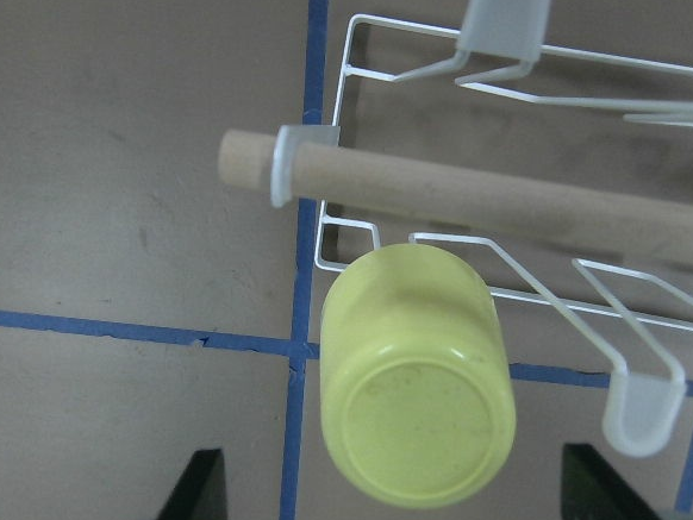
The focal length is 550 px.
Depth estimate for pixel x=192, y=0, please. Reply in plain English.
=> Looks like 0.289 m.
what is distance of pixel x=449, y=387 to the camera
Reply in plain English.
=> Estimated at 0.156 m.
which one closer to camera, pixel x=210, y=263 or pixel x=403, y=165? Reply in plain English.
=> Pixel x=403, y=165 is closer to the camera.
